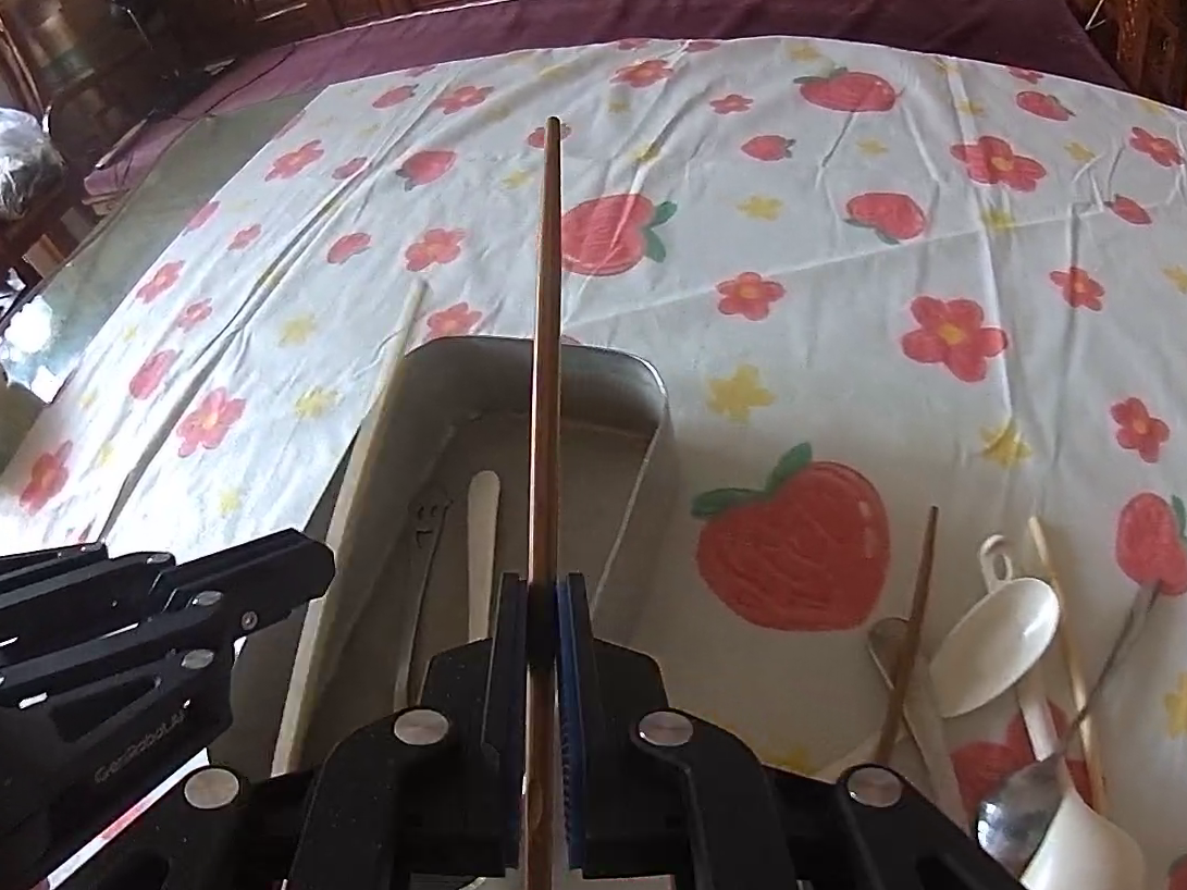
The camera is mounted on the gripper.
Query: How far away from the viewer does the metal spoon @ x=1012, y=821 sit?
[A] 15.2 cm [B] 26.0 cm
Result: A
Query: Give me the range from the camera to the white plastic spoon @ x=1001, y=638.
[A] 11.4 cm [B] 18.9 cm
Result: B
